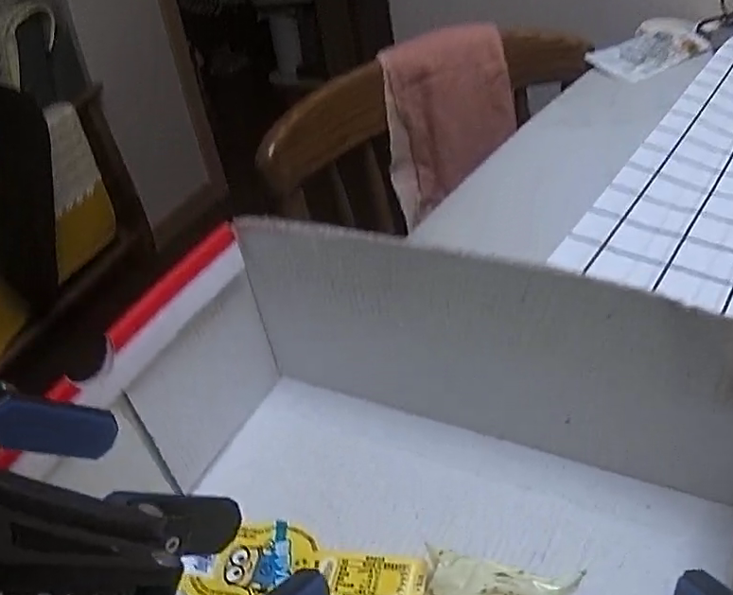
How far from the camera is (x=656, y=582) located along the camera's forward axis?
267 millimetres

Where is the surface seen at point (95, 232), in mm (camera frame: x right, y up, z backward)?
(-733, 194, -1804)

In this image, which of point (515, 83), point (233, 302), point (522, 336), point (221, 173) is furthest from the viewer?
point (221, 173)

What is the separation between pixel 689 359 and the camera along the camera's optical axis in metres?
0.255

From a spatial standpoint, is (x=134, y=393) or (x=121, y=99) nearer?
(x=134, y=393)

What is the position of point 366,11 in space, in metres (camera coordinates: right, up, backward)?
(-0.041, 1.123, -2.617)

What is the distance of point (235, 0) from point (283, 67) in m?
0.435

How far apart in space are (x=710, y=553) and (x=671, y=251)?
240 millimetres

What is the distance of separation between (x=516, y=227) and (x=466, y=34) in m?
0.385

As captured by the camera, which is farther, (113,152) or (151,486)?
(113,152)

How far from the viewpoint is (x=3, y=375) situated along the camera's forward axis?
1624 millimetres

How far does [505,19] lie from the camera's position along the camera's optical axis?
3.578ft

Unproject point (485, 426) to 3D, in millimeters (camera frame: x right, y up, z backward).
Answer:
(60, -65, -350)

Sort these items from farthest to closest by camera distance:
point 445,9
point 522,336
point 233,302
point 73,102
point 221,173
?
1. point 221,173
2. point 73,102
3. point 445,9
4. point 233,302
5. point 522,336

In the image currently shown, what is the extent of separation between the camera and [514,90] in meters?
0.829

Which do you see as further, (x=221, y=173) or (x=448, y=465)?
(x=221, y=173)

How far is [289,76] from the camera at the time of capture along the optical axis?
3.177m

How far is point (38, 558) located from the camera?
0.387 ft

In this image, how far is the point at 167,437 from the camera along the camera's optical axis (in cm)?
34.5

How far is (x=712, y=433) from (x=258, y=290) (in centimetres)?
24.3

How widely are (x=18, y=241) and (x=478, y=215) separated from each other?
1357 millimetres

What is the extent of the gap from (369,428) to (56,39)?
1751 millimetres

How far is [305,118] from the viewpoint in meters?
0.709
